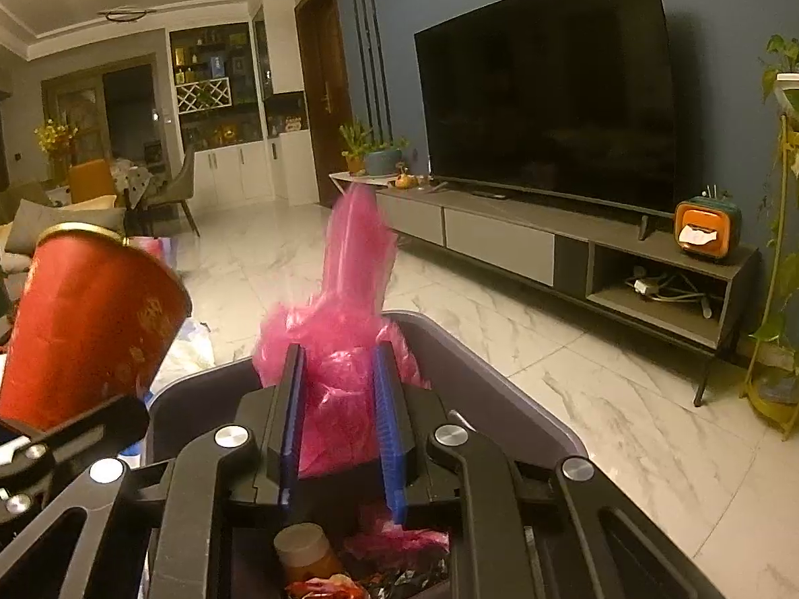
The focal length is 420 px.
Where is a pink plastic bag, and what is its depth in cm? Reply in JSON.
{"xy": [341, 326], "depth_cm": 12.3}
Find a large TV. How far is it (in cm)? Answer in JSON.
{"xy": [546, 88], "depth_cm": 140.5}
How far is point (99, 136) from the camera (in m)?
4.271
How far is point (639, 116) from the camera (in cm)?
106.0
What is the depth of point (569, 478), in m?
0.063
